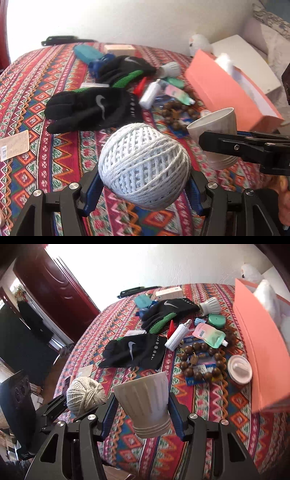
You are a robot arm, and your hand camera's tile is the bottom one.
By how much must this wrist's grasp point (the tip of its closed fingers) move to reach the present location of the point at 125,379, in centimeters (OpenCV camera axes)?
(-4.4, -0.5, 16.0)

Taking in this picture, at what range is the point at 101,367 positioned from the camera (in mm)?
333

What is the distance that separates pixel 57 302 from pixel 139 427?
6.317 feet

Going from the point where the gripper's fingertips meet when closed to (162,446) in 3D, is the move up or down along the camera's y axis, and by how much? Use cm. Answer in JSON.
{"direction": "down", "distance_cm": 11.3}

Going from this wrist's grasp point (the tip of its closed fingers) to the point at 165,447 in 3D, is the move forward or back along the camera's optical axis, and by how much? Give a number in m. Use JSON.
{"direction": "forward", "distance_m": 0.040}

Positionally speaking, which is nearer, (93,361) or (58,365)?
(93,361)

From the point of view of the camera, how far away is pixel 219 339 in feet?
0.720

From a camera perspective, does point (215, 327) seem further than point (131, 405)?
Yes

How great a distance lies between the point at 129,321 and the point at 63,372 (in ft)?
1.420

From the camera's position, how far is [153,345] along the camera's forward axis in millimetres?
290

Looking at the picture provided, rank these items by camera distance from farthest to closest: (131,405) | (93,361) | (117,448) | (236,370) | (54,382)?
1. (54,382)
2. (93,361)
3. (117,448)
4. (236,370)
5. (131,405)

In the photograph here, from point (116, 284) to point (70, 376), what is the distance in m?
0.731

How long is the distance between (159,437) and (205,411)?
0.102m

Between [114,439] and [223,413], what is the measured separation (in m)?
0.240

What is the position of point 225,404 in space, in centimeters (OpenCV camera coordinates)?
(16.2, 7.0, 16.4)

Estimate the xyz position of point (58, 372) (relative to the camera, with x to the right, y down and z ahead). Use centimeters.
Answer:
(-156.5, 8.5, 165.5)

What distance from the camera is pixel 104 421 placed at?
0.235 feet

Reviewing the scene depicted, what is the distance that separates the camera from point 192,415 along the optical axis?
0.238 ft

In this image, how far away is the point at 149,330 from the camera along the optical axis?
336 millimetres

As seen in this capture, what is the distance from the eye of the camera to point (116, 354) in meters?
0.326

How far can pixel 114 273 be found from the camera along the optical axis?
23.09 inches

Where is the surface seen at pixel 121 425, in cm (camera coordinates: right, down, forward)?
(-4.8, 13.3, 22.8)

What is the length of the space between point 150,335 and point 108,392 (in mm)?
196

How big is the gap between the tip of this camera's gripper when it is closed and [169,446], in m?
0.129

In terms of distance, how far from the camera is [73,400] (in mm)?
113

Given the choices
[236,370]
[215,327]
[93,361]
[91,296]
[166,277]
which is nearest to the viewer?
[236,370]

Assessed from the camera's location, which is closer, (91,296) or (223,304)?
(223,304)
